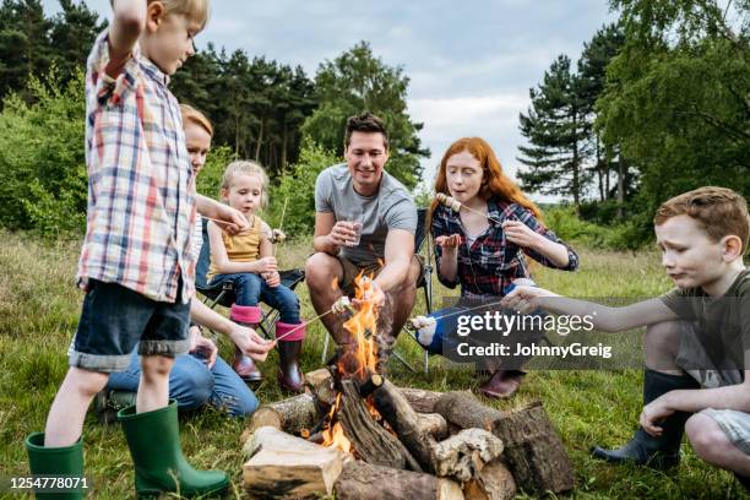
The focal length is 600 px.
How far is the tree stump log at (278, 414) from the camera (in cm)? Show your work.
Edges: (241, 434), (316, 414)
Actual size ≈ 36.3 cm
Apparent size = √((316 - 241)² + (434 - 414)²) = 78 px
Depth = focal length · actual size / apparent size = 600 · 36.3 / 78 = 279.2 cm
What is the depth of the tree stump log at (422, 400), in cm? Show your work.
Edges: (398, 387), (445, 393)
Actual size ≈ 23.6 cm
Apparent size = √((445 - 398)² + (393 - 387)²) = 47 px
Depth = focal length · actual size / apparent size = 600 · 23.6 / 47 = 301.3 cm
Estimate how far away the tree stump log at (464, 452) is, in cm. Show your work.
Edges: (436, 474), (501, 440)
Actual size ≈ 27.6 cm
Apparent size = √((501 - 436)² + (474 - 440)²) = 73 px
Depth = focal length · actual size / apparent size = 600 · 27.6 / 73 = 226.8 cm
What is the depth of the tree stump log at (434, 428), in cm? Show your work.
Edges: (420, 425), (448, 425)
Actual size ≈ 12.7 cm
Apparent size = 448 - 420 = 28 px
Depth = focal length · actual size / apparent size = 600 · 12.7 / 28 = 272.1 cm
